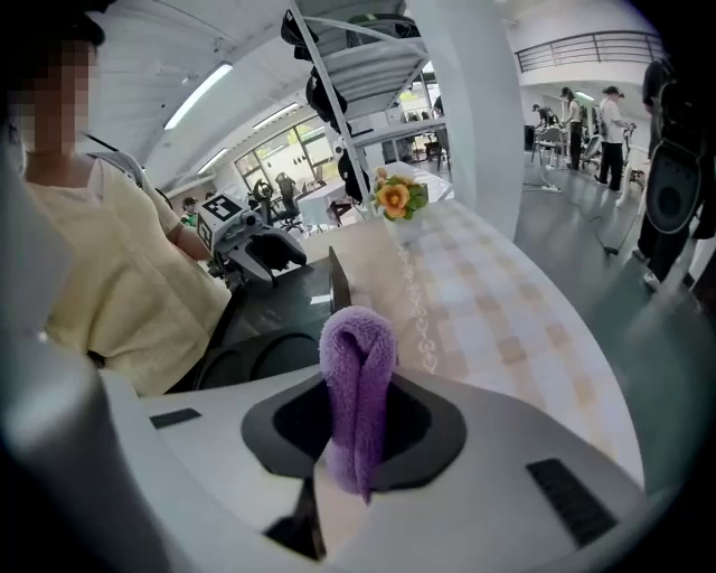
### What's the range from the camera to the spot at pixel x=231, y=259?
approximately 22.9 cm

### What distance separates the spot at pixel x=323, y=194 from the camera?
approximately 180.1 cm

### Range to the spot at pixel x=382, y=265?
approximately 31.9 cm

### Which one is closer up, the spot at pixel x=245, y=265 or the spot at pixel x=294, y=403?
the spot at pixel x=294, y=403

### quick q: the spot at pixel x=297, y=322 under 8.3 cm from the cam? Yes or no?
no

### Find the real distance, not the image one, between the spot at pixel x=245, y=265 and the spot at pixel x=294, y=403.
approximately 23.3 cm

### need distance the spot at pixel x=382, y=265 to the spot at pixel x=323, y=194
approximately 182.9 cm

